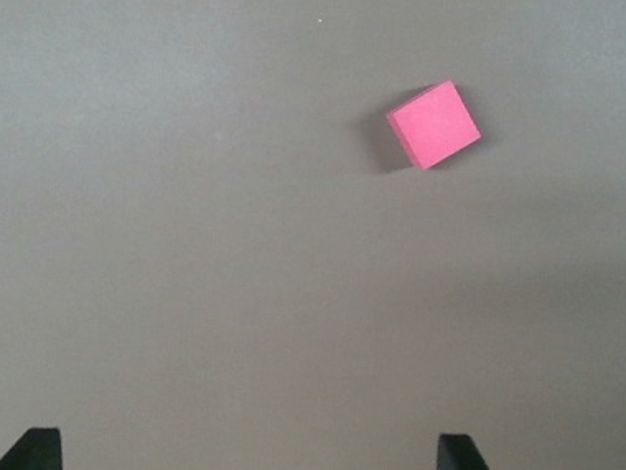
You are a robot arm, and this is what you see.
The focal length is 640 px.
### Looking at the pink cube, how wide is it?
roughly 0.064 m

